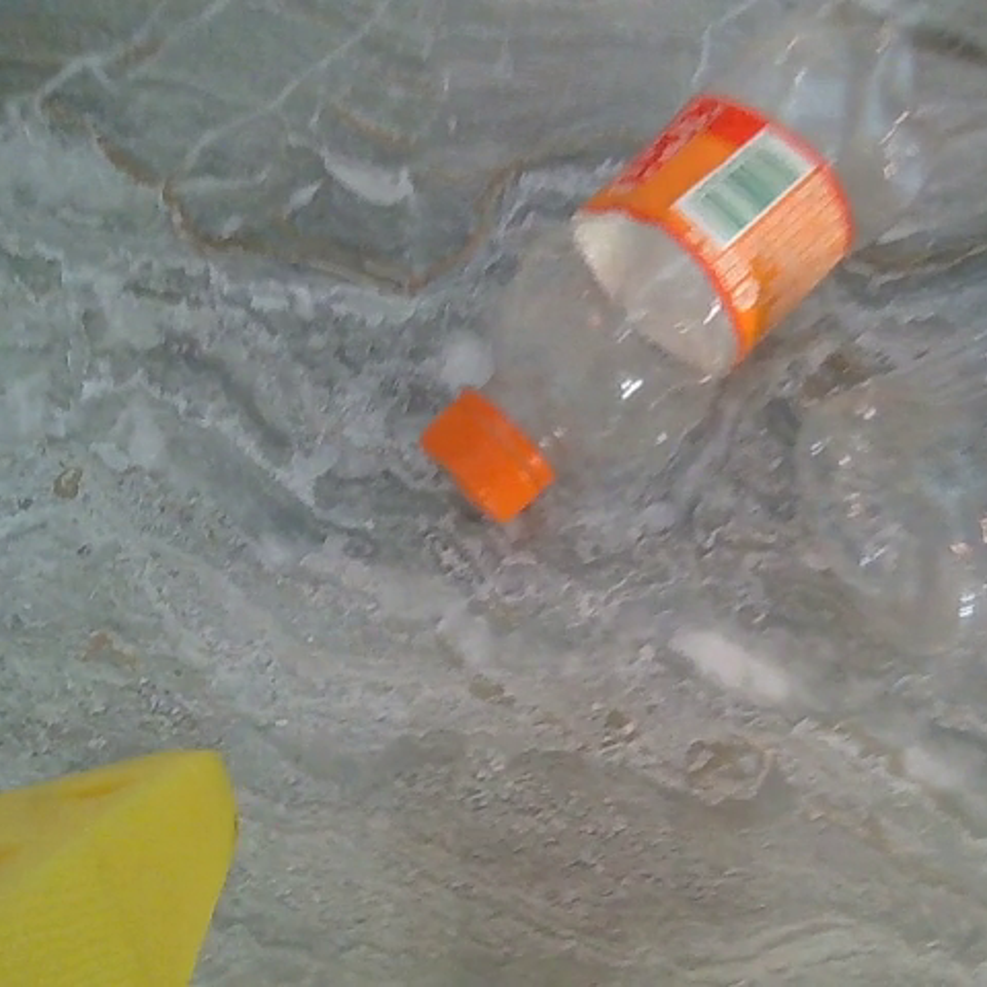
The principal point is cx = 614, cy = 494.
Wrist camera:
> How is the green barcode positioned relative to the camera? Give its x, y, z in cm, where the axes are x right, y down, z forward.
2.9, -6.9, 18.4
